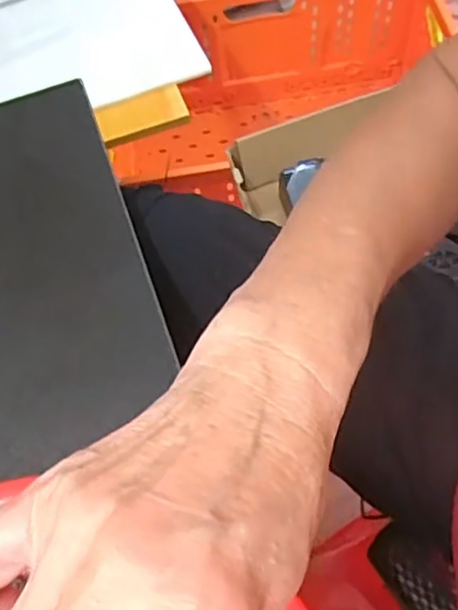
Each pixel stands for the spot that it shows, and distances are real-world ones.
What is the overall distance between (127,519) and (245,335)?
0.073 metres

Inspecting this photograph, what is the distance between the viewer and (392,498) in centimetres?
43.7

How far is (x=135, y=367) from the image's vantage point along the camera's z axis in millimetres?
321

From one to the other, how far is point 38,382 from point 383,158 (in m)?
0.196

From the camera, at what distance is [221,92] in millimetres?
1332

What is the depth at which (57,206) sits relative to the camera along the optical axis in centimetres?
36.8

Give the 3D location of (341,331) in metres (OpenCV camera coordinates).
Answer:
(0.038, 0.009, 0.218)

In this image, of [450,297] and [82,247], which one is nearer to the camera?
[82,247]

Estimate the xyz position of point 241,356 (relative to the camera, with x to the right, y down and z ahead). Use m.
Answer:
(0.004, 0.016, 0.210)

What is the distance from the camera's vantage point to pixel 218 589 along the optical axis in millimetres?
153

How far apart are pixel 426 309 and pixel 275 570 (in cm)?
30.4

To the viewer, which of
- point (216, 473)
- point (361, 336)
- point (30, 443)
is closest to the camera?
point (216, 473)

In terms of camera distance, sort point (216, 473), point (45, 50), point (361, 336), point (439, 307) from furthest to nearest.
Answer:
point (45, 50)
point (439, 307)
point (361, 336)
point (216, 473)

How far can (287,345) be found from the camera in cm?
21.1

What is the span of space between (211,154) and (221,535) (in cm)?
123.9

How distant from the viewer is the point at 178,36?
762mm

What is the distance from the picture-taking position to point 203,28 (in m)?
1.168

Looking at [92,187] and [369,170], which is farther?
[92,187]

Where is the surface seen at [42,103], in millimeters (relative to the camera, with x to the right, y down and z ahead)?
(-120, -130, 400)

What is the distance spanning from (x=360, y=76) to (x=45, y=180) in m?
1.135

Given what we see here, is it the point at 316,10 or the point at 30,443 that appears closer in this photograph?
the point at 30,443

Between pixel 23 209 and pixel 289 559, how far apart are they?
0.882 ft

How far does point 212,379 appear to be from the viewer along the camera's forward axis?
0.205 meters
